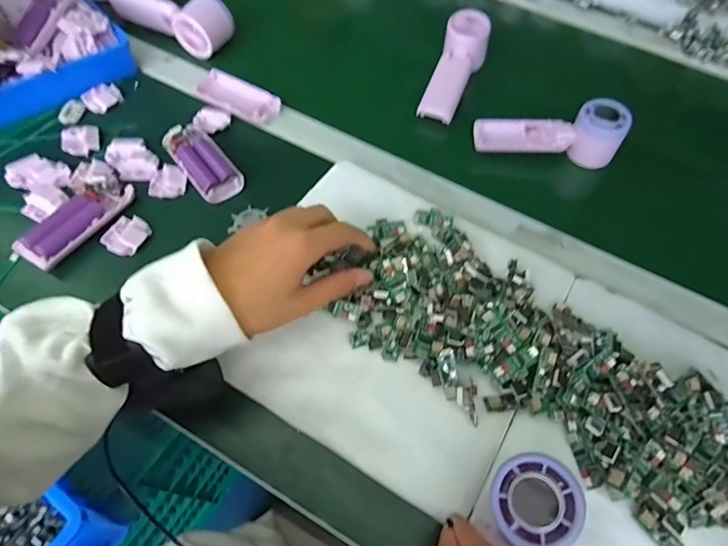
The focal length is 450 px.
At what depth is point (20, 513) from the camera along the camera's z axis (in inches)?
22.22

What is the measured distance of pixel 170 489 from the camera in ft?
2.508

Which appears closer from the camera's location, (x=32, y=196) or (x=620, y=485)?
(x=620, y=485)

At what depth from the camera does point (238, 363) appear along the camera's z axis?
0.360 metres

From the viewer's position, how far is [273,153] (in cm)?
50.0

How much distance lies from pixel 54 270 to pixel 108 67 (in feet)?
0.865

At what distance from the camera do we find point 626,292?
0.398 m

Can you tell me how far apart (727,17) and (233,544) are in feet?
2.923

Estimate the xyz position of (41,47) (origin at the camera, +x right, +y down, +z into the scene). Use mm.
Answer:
(-360, -254, 536)

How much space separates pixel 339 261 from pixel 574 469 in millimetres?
250

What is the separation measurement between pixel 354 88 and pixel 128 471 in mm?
1188

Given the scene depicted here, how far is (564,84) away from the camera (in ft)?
2.596

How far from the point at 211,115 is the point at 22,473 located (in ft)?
1.253

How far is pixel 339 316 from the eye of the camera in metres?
0.381

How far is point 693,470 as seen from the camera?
290 millimetres

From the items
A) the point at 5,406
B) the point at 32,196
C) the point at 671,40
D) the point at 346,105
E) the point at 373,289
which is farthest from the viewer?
the point at 346,105

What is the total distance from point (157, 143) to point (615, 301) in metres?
0.497

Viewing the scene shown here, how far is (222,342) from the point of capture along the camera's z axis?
0.990ft

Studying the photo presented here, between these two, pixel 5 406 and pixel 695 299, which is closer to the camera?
pixel 5 406

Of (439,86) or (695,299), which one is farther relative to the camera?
(439,86)

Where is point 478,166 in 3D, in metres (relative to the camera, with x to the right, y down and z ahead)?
(0.140, -0.129, 0.527)

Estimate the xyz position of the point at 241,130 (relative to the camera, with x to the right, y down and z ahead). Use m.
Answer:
(-0.137, -0.162, 0.520)

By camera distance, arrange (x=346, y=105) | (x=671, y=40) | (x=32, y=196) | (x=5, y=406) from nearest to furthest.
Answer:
(x=5, y=406) < (x=32, y=196) < (x=671, y=40) < (x=346, y=105)
